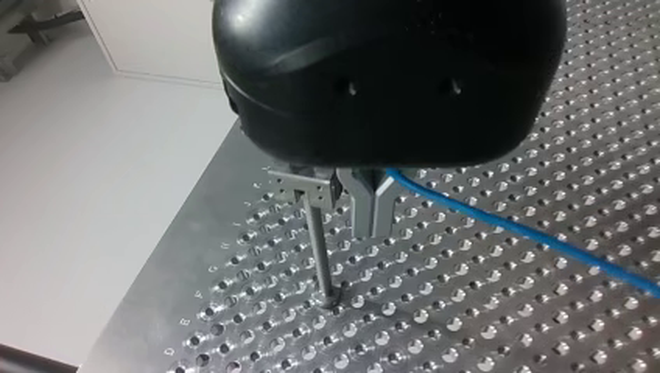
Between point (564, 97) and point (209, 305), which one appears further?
point (564, 97)

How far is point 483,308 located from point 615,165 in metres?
0.172

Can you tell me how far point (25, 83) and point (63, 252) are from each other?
0.846m

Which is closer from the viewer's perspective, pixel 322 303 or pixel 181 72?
pixel 322 303

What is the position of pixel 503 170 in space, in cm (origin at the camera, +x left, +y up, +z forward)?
(-13.3, 2.1, 37.2)

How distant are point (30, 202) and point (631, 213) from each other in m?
1.461

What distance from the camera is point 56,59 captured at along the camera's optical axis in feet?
5.892

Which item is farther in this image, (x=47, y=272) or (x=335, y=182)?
(x=47, y=272)

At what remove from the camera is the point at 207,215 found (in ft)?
1.178

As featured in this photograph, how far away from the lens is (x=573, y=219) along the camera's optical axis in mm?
333

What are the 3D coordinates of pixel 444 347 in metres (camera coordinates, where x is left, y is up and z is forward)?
(-0.065, -0.089, 0.280)

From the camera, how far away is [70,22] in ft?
5.974

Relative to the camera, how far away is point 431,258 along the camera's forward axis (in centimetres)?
32.1

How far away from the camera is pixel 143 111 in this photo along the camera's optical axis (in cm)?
155.3

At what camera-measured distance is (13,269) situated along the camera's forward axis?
1200 mm

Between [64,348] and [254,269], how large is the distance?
37.91 inches

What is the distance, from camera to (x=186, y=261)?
33.3 centimetres

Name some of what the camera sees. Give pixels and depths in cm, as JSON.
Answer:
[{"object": "clip", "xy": [301, 185], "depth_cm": 21.3}]
